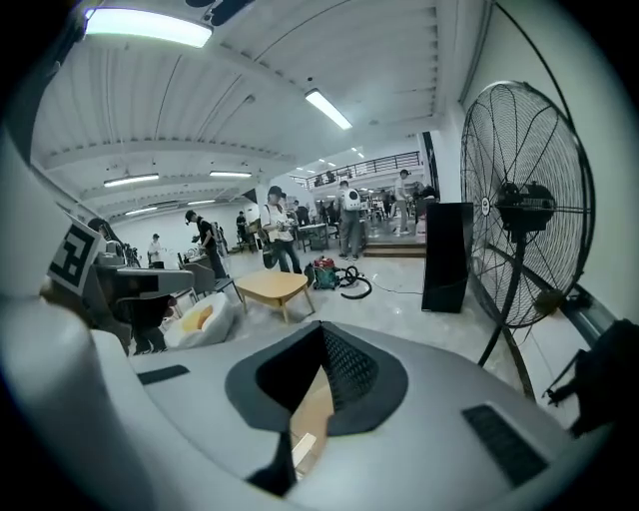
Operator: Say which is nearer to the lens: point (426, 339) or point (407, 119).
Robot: Point (426, 339)
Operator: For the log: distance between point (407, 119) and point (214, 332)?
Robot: ~490 centimeters
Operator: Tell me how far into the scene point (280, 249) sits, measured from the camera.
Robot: ~218 centimeters
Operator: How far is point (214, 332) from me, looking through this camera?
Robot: ~119 centimeters
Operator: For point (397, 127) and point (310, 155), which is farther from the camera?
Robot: Point (310, 155)
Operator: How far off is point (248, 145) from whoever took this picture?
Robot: ~287 centimeters
